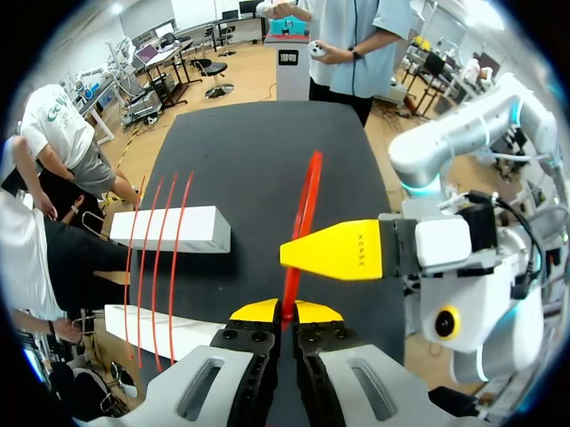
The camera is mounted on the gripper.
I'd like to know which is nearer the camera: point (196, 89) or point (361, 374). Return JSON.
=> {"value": "point (361, 374)"}
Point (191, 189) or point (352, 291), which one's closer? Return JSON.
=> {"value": "point (352, 291)"}
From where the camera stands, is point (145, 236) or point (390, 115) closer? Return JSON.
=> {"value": "point (145, 236)"}
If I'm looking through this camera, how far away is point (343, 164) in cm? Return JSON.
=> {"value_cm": 48.7}
